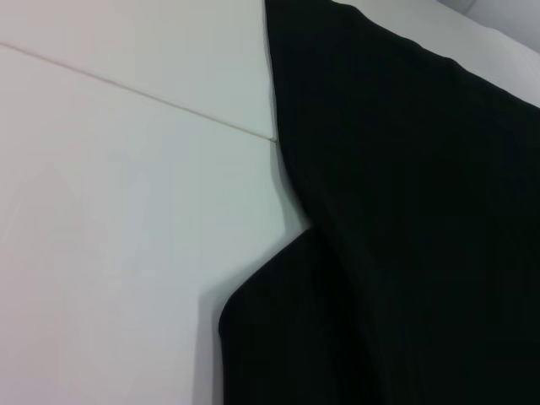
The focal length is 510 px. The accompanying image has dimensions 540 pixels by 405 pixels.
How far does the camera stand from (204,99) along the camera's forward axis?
0.363 meters

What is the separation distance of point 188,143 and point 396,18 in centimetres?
49.0

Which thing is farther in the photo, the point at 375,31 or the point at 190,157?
the point at 375,31

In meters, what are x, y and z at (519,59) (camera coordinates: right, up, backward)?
(0.433, 0.249, -0.883)

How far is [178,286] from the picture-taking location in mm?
250

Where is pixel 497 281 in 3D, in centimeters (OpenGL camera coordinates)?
(17.1, -5.6, -38.0)

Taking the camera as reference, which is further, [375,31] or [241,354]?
[375,31]

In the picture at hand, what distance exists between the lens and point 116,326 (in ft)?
0.727

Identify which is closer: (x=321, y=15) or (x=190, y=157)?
(x=190, y=157)

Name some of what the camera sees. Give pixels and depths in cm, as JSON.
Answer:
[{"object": "shirt", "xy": [283, 316], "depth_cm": 26.3}]

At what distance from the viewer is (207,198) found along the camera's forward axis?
30.1cm

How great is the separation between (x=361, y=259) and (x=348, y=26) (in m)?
0.336

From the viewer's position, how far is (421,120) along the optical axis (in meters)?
0.495

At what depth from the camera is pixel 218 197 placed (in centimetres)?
30.5

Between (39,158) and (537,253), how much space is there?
0.387 m

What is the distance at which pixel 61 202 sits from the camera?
25.0 cm

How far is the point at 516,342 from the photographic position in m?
0.343

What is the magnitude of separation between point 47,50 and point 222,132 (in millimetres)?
118
